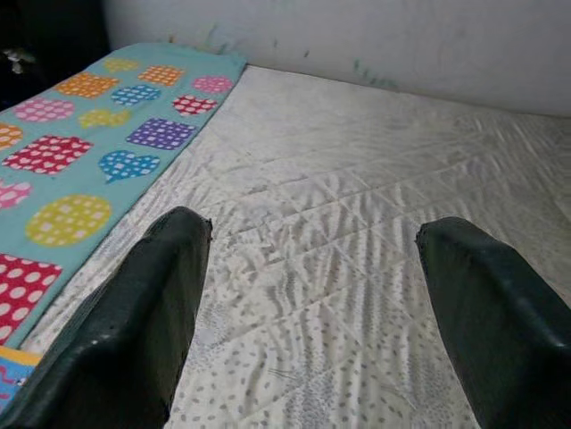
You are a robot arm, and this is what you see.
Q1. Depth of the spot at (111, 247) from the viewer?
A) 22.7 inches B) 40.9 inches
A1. A

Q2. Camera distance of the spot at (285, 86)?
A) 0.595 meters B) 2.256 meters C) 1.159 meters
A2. C

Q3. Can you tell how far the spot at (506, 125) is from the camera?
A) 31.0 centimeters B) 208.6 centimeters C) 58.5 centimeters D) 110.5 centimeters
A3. D

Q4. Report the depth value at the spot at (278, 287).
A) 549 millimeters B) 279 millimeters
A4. A

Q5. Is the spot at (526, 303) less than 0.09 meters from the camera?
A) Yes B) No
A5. A

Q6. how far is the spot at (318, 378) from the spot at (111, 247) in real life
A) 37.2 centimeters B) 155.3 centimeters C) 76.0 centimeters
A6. A

